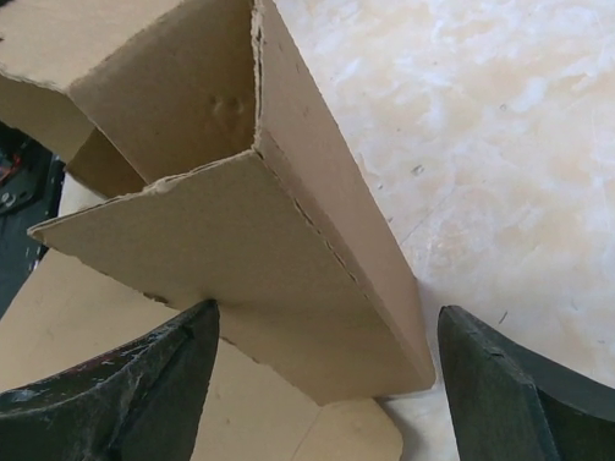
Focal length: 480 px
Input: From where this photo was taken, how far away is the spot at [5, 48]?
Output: 14.3cm
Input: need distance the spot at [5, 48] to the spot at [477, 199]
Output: 21.9cm
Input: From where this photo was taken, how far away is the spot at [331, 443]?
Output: 23.0cm
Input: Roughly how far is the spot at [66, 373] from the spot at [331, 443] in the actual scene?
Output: 16.9cm
